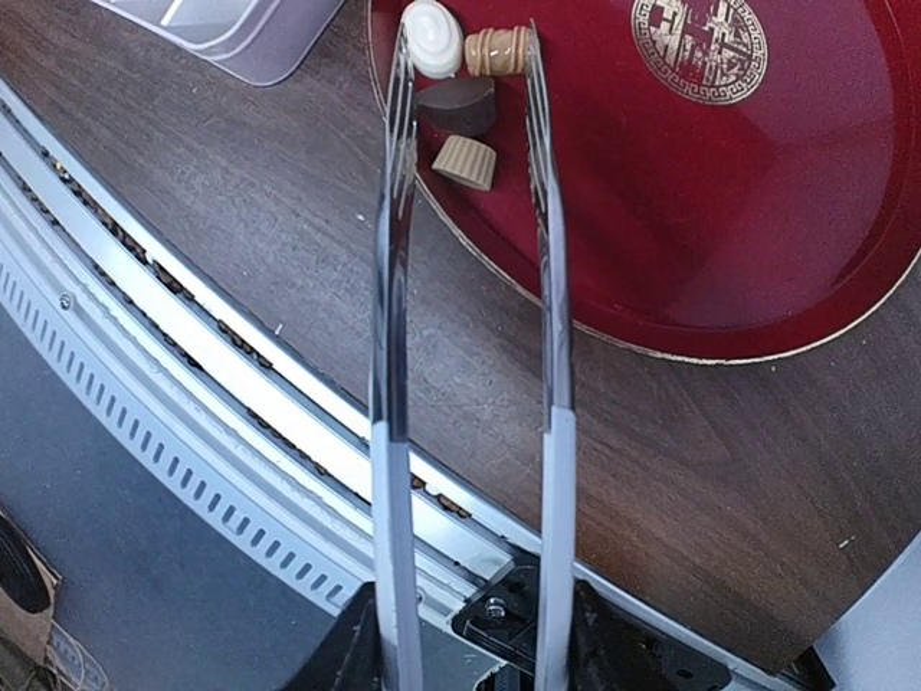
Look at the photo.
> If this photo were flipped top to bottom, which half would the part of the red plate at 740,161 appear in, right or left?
Right.
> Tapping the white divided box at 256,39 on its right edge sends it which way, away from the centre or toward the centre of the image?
Away from the centre.
